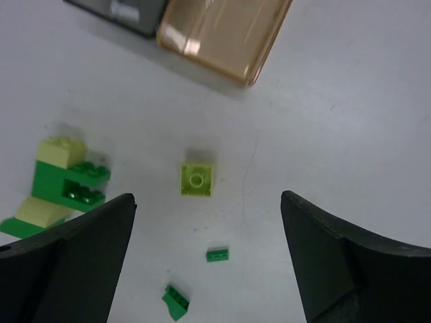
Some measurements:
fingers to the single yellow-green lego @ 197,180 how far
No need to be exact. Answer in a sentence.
It measures 4 inches.

